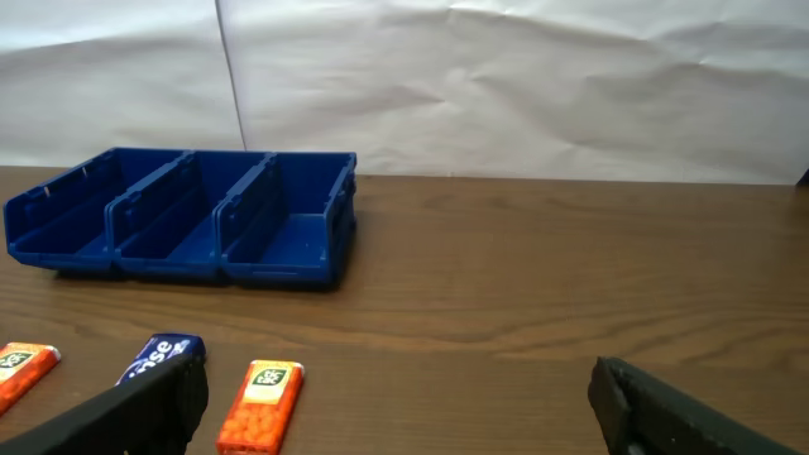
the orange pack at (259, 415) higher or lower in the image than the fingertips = Lower
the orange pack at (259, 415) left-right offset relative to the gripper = Left by 9 centimetres
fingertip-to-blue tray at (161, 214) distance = 39 centimetres
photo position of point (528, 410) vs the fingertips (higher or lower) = Lower
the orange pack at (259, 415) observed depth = 25 centimetres
